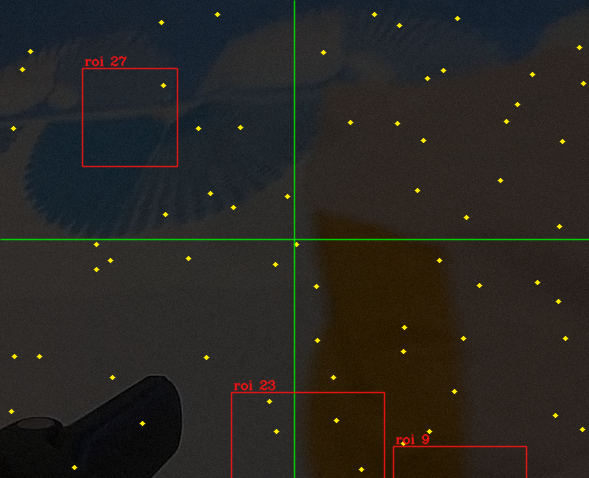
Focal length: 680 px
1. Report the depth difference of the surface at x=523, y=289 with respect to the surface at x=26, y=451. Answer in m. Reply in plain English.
Around 0.249m, I think.
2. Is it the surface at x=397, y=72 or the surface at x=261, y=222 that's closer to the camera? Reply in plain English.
The surface at x=261, y=222, I think.
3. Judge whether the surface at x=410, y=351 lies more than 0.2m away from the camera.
Yes.
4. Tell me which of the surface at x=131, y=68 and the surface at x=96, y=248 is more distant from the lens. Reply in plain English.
The surface at x=131, y=68 is the farther one.
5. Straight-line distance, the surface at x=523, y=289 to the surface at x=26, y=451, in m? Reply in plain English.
Somewhere around 0.295m.
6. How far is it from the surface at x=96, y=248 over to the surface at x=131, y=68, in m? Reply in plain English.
0.254m
